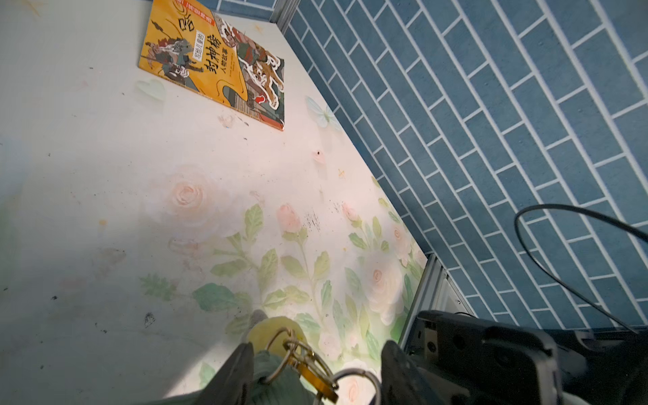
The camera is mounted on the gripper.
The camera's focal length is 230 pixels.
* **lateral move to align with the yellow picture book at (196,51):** left 0.193 m
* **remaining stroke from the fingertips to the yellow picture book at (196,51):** 0.378 m
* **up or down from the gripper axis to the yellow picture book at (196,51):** up
